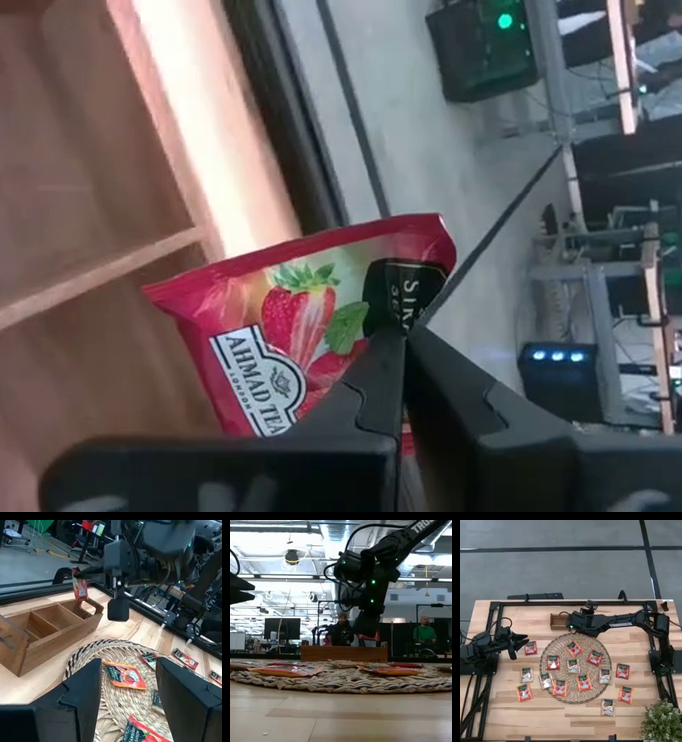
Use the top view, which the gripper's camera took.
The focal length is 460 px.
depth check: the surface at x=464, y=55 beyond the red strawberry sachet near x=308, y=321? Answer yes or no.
Yes.
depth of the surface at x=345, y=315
Around 10.4 centimeters.
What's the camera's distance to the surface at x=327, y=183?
Around 24.8 centimeters.
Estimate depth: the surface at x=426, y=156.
Around 227.3 centimeters.
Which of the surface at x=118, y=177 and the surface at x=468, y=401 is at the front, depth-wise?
The surface at x=468, y=401.
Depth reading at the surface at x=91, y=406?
Around 14.5 centimeters.
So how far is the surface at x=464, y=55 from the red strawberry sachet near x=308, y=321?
Around 258.5 centimeters.
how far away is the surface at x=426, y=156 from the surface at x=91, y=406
Around 225.3 centimeters.
